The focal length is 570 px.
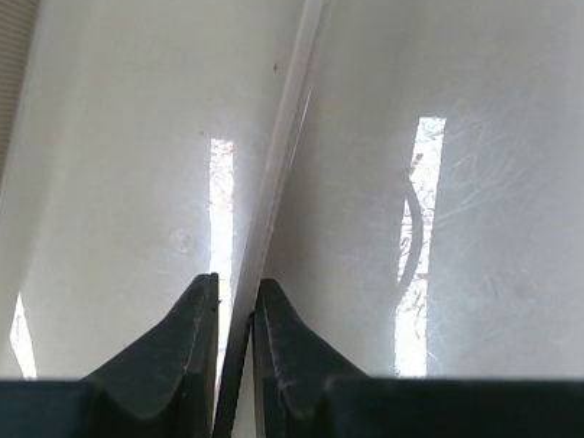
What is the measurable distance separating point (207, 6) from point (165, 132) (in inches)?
1.66

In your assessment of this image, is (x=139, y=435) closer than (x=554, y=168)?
Yes

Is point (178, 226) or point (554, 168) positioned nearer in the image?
point (554, 168)

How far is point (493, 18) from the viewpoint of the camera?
0.16 metres

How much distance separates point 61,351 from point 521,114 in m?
0.16

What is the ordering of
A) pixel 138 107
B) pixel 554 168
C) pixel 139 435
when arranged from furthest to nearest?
pixel 138 107, pixel 554 168, pixel 139 435

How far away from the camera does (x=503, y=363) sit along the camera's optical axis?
16.6cm

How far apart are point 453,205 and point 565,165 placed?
31 mm

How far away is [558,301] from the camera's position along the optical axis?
0.536 ft

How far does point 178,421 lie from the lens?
63 millimetres

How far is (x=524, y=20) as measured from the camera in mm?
156

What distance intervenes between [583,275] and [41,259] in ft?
0.56

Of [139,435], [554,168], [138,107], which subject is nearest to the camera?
[139,435]

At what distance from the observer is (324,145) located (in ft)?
0.55

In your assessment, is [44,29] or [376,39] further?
[44,29]

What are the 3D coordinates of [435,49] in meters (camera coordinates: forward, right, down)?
(0.161, 0.040, -0.047)

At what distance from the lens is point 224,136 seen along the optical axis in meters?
0.18

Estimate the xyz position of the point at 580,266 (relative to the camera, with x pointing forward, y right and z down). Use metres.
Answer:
(0.162, 0.079, 0.013)

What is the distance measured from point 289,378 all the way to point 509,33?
120 millimetres

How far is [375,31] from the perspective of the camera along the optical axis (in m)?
0.16

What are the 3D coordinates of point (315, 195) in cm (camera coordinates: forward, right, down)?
(16.7, 0.7, -0.7)

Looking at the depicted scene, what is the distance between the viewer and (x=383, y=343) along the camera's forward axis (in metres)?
0.17

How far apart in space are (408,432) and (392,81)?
5.54 inches
